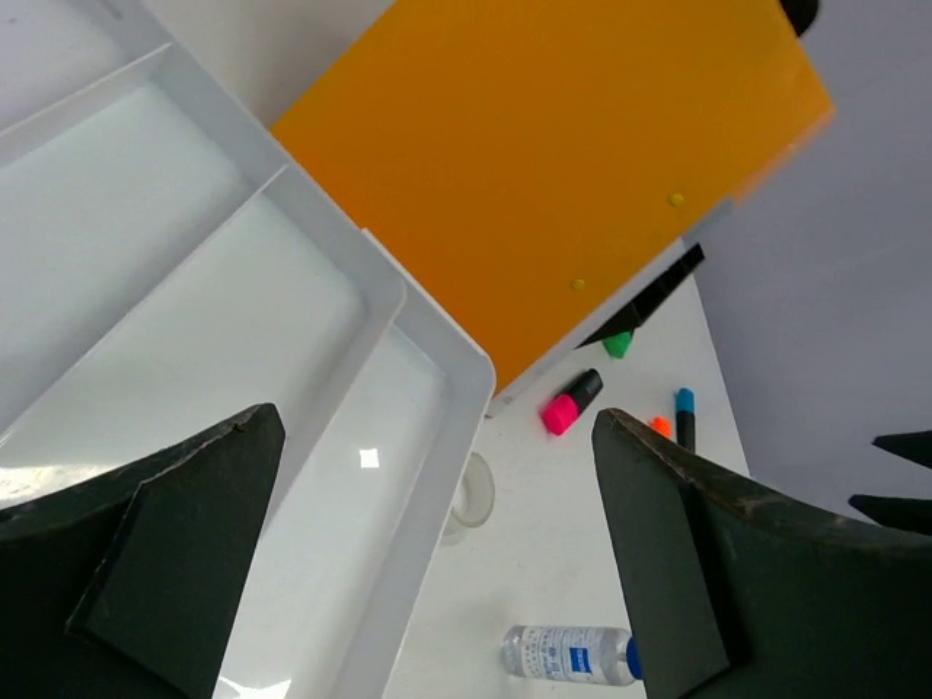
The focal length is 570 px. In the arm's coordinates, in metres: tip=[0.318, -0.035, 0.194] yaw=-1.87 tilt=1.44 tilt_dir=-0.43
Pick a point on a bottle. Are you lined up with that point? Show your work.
Bottle: pixel (571, 653)
Where the gripper would land, going straight down: (176, 520)
Gap right in the image ≈ 0.230 m
Gap up in the image ≈ -0.051 m
Image right, in the arm's axes = (cos(yaw), sin(yaw)) = (cos(-1.87), sin(-1.87)) = (-0.295, -0.956)
Image up, in the arm's axes = (-sin(yaw), cos(yaw)) = (0.956, -0.295)
Move = gap right × image right + gap up × image up = 0.230 × (-0.295, -0.956) + (-0.051) × (0.956, -0.295) = (-0.117, -0.205) m
Goal = tip + move = (0.318, -0.035) + (-0.117, -0.205) = (0.201, -0.240) m
Length of the move = √((-0.117)² + (-0.205)²) = 0.236 m
Lined up (within 0.02 m)? 0.236 ≥ 0.02, so no
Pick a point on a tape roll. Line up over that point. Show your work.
Tape roll: pixel (469, 497)
Where the gripper would land, going straight down: (176, 520)
Gap right in the image ≈ 0.192 m
Gap up in the image ≈ 0.047 m
Image right, in the arm's axes = (cos(yaw), sin(yaw)) = (cos(-1.87), sin(-1.87)) = (-0.295, -0.956)
Image up, in the arm's axes = (-sin(yaw), cos(yaw)) = (0.956, -0.295)
Move = gap right × image right + gap up × image up = 0.192 × (-0.295, -0.956) + 0.047 × (0.956, -0.295) = (-0.012, -0.197) m
Goal = tip + move = (0.318, -0.035) + (-0.012, -0.197) = (0.306, -0.232) m
Length of the move = √((-0.012)² + (-0.197)²) = 0.197 m
Lined up before the move (within 0.02 m)? 0.197 ≥ 0.02, so no
